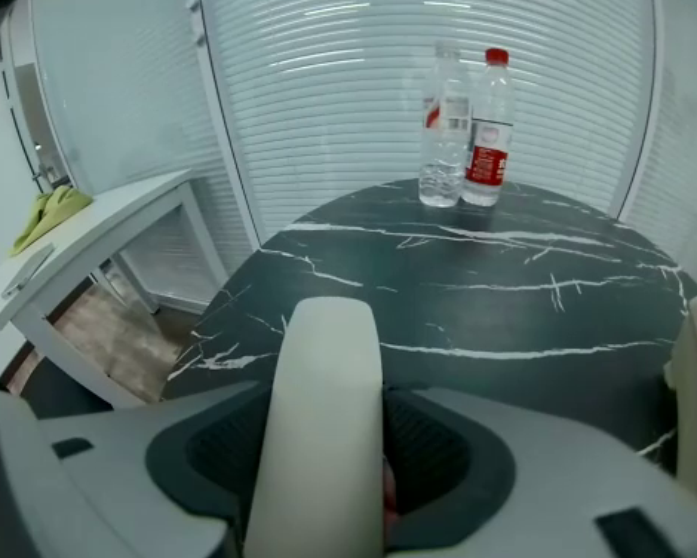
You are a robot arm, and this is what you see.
Give me the range from the camera to the handset at 326,342. Tell me briefly.
4.1 inches or so.

Looking at this photo, what's the depth of the point at 289,370? Answer in a sentence.
That's 3.8 inches.

depth of the point at 123,302
Tell me briefly.
Around 46.2 inches.

